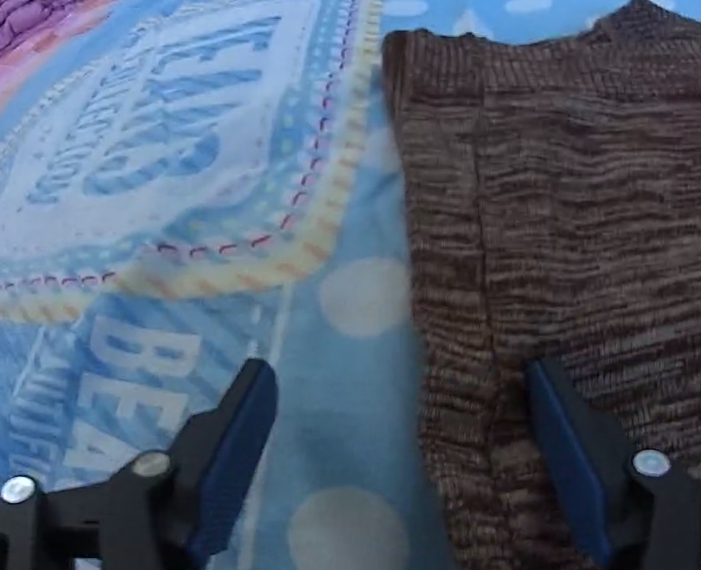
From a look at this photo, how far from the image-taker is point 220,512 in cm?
7.9

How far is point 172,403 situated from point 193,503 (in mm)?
76

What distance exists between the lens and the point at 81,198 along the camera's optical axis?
23.0 cm

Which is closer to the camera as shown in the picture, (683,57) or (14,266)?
(683,57)

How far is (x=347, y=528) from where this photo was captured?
0.109 metres

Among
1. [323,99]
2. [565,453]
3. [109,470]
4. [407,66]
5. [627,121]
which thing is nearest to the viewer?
[565,453]

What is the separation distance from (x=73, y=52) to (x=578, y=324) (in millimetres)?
526

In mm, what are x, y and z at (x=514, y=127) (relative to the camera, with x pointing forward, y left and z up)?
(165, -60, 57)

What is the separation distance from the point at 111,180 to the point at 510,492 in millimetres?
231

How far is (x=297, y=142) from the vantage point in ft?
0.677

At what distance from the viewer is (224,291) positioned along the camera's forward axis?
6.47 inches

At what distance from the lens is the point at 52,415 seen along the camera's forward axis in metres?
0.147

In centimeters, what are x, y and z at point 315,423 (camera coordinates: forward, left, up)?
(12.8, 1.0, -3.7)

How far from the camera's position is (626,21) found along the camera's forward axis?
0.645ft

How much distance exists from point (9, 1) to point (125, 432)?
0.823m

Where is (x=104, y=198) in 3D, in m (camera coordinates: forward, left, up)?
(0.222, 0.125, 0.041)

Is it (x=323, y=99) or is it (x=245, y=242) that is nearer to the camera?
(x=245, y=242)

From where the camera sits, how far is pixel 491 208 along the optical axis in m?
0.145

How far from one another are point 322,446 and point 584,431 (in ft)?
0.224

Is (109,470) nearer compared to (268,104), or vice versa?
(109,470)

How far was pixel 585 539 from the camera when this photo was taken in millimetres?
68

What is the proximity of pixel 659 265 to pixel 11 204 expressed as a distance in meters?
0.338

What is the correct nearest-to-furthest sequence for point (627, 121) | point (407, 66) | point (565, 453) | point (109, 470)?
point (565, 453), point (109, 470), point (627, 121), point (407, 66)
